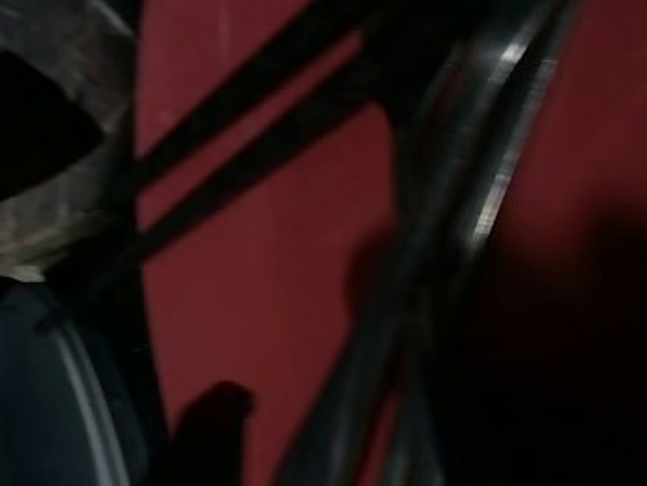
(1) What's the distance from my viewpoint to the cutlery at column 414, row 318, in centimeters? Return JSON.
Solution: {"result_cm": 8.9}
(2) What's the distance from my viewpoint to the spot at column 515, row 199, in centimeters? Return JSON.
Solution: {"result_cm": 7.8}
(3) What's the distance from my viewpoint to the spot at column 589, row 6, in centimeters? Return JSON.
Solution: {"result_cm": 6.6}
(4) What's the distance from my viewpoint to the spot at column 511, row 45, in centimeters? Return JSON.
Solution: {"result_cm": 7.4}
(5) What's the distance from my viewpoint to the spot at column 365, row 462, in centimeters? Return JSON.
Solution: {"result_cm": 10.5}
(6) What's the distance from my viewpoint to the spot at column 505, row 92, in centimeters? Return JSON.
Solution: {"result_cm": 7.6}
